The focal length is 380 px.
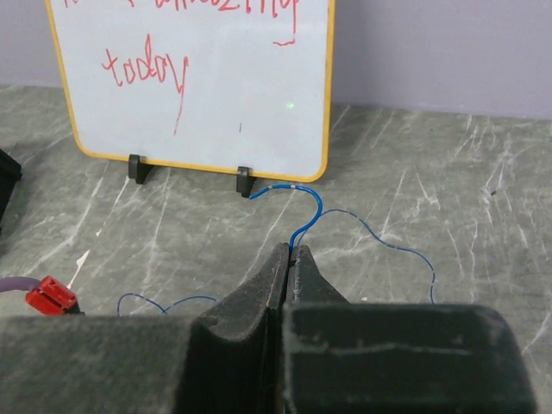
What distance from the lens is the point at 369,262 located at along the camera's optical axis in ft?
1.288

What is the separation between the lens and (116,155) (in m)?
0.512

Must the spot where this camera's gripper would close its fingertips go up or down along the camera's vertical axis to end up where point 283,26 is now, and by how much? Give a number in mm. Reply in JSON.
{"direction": "up", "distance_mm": 201}

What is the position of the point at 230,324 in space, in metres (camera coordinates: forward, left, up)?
(0.071, 0.008, -0.022)

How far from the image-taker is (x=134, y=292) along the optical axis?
16.93 inches

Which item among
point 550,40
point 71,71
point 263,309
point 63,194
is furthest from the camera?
point 63,194

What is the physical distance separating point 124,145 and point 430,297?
1.358ft

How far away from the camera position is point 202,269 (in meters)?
0.429

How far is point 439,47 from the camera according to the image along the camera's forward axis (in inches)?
16.38

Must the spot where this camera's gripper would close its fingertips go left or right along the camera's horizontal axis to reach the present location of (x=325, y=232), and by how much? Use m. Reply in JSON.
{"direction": "right", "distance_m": 0.050}

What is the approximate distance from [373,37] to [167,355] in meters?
0.470

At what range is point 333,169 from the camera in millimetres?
467

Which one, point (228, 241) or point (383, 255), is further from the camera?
point (228, 241)

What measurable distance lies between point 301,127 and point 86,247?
30.0 cm

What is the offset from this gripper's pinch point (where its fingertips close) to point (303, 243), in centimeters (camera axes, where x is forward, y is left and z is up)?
(27.1, -2.4, -2.3)

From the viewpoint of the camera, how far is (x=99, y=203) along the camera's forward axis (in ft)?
1.675

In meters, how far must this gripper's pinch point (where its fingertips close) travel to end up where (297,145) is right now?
0.284

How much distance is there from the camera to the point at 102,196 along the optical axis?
516 millimetres

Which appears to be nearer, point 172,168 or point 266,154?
point 266,154

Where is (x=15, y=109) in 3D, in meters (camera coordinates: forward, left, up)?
(0.657, 0.432, 0.162)

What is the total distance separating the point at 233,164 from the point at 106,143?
7.18 inches

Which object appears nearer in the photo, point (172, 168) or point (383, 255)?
point (383, 255)

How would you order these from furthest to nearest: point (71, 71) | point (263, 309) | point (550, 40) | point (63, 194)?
point (63, 194) > point (71, 71) > point (550, 40) > point (263, 309)

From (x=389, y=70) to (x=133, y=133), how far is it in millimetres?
335

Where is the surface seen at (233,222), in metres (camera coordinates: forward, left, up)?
(0.454, 0.050, -0.018)

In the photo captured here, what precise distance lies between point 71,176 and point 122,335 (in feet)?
1.917

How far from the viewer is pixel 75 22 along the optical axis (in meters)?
0.459
